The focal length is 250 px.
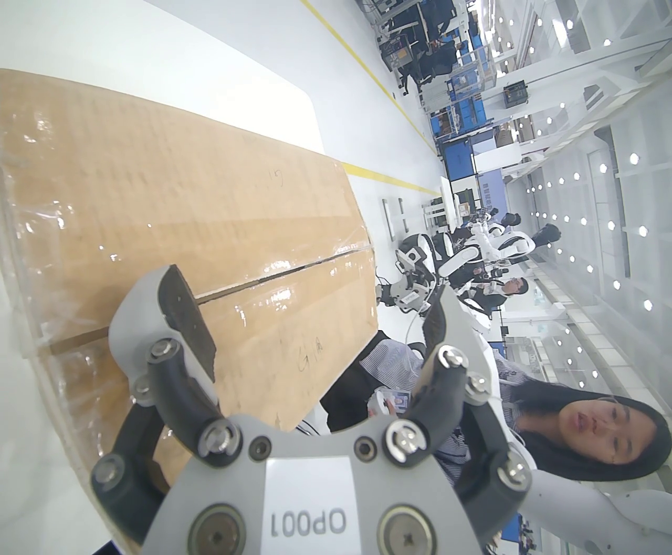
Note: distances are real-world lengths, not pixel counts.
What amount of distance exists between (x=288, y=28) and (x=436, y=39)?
4168mm

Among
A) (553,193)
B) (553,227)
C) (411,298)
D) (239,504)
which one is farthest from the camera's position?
(553,193)

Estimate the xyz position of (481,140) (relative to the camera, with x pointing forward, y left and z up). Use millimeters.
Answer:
(6498, -4337, 3571)

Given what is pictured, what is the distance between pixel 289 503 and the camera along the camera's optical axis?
0.156ft

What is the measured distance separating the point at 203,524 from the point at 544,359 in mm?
7415

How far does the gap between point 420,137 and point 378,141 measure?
308.0 cm

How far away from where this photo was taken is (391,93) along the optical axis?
4136 mm

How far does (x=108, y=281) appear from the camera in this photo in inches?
3.99

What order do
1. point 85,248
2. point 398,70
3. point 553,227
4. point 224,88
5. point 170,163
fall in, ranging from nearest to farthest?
point 85,248, point 170,163, point 224,88, point 553,227, point 398,70

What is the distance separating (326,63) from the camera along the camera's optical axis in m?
2.237

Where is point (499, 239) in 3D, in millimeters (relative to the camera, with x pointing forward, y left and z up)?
(2746, -2019, 383)

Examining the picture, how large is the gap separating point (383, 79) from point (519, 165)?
186.03 inches

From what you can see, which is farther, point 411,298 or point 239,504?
point 411,298

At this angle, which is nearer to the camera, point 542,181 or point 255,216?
point 255,216

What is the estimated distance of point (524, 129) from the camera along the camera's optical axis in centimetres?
610.7

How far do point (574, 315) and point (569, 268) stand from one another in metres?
1.192

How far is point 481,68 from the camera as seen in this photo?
18.963 ft

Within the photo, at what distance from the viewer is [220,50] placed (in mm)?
400

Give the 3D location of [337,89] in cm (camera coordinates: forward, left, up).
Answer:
(236.6, -17.9, 177.7)

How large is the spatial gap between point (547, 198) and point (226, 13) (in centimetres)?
785.0

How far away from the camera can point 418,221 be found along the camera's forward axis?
4.340 m

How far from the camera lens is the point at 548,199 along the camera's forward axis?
6.001 meters

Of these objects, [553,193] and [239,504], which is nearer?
[239,504]
